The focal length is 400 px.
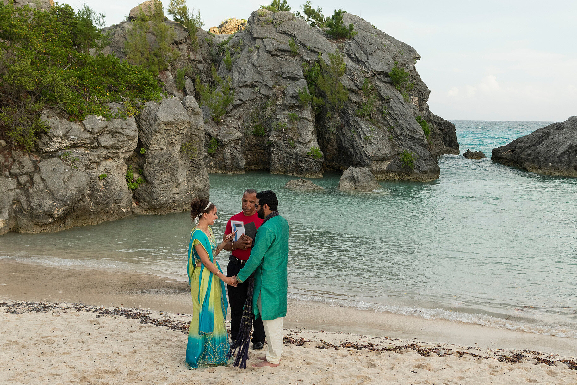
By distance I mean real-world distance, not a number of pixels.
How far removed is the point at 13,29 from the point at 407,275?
15.3 meters

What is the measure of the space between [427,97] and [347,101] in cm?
965

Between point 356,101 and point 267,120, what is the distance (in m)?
7.60

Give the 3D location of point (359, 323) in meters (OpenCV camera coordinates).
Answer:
(1.28, 2.35, 7.26)

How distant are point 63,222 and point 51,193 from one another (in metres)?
1.10

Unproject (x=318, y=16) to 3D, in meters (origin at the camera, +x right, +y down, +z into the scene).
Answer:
(2.99, -17.73, 40.52)

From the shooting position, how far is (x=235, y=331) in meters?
5.32

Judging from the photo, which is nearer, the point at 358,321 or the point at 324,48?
the point at 358,321

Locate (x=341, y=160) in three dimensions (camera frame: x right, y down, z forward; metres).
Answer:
(4.51, -2.72, 34.47)

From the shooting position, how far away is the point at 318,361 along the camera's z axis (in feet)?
16.9

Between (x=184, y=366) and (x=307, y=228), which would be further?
(x=307, y=228)

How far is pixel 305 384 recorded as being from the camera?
4.53 metres

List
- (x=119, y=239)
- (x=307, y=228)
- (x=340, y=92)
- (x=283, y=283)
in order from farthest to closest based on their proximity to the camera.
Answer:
(x=340, y=92) → (x=307, y=228) → (x=119, y=239) → (x=283, y=283)

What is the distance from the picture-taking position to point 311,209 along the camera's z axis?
1917cm

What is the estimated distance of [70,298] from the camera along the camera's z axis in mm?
7801

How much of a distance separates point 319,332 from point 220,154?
1090 inches

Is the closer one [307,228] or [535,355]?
[535,355]

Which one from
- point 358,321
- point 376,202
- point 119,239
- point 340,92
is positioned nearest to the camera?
point 358,321

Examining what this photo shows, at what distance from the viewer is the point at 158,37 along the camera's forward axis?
35104 mm

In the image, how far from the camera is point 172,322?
6.48 m

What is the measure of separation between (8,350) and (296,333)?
13.0ft

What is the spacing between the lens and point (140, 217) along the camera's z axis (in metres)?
16.2

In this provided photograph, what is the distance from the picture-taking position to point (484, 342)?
6.67 meters
